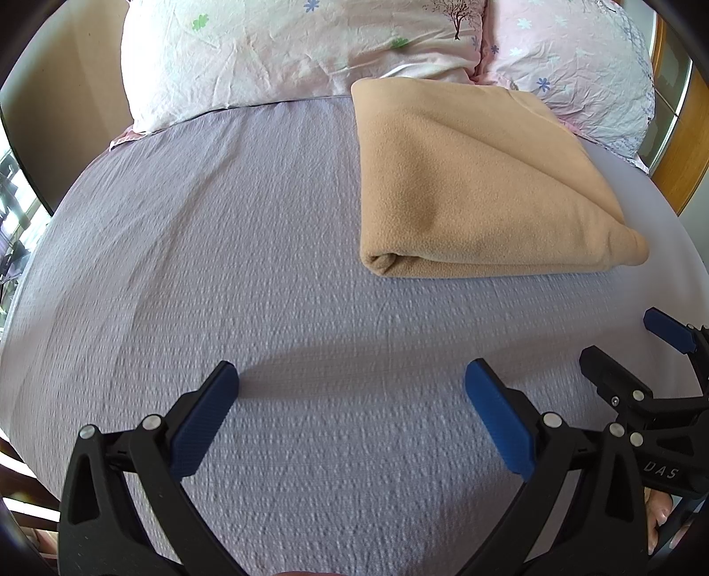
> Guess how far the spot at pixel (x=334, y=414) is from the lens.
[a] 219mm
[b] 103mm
[b] 103mm
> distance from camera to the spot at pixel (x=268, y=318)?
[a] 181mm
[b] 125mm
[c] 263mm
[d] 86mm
[b] 125mm
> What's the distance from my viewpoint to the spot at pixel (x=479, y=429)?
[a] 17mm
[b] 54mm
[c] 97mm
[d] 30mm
[c] 97mm
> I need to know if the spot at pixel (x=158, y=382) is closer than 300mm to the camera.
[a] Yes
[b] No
[a] Yes
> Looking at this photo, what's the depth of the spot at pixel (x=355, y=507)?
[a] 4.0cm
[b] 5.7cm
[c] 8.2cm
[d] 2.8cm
[c] 8.2cm
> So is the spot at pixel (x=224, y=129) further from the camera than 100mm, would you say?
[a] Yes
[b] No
[a] Yes
